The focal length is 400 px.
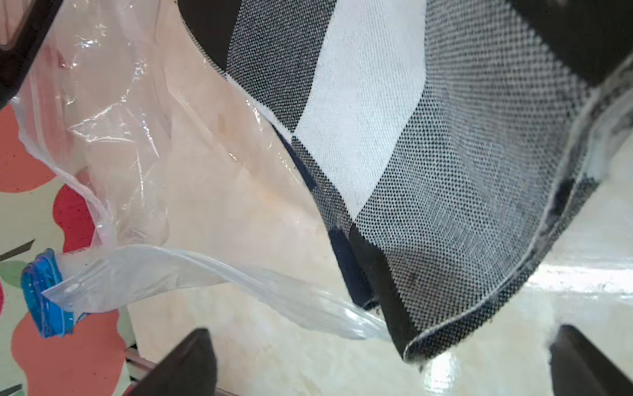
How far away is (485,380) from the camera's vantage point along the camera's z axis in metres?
0.252

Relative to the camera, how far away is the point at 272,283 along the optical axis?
0.391 meters

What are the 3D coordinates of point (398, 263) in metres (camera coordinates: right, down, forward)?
(0.045, 0.031, 0.212)

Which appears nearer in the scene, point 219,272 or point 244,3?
point 244,3

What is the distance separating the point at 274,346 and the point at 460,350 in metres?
0.205

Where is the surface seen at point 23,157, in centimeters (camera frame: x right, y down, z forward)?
(-43.3, -6.4, 66.7)

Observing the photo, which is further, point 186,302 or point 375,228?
point 186,302

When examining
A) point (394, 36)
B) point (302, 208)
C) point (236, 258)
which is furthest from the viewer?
point (236, 258)

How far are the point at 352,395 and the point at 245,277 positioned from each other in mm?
142

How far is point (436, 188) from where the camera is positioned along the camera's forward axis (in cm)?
18.4

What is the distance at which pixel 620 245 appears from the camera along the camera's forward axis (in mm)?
176

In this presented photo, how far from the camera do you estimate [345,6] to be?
0.197m

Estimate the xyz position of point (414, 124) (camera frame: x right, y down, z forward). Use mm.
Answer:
(47, -33, 182)

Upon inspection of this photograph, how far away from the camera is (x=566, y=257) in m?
0.196

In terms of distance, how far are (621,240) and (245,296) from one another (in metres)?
0.338

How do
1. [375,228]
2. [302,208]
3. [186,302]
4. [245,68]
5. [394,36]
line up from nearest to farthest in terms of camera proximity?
[394,36]
[375,228]
[245,68]
[302,208]
[186,302]

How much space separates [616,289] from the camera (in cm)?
18.3

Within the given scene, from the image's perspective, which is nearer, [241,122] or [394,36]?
[394,36]

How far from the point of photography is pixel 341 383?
0.354 metres

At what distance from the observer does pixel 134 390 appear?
0.085m

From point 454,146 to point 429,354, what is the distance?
0.303 ft

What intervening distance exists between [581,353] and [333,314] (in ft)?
0.872

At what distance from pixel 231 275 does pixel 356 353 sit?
0.519 ft
